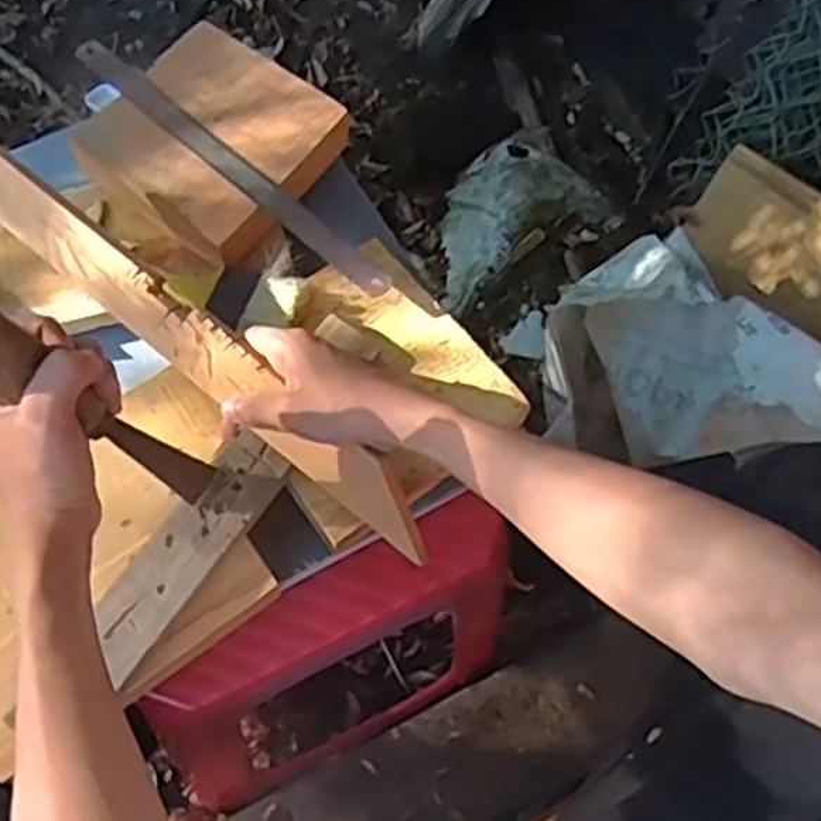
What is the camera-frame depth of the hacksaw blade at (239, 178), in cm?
62.8
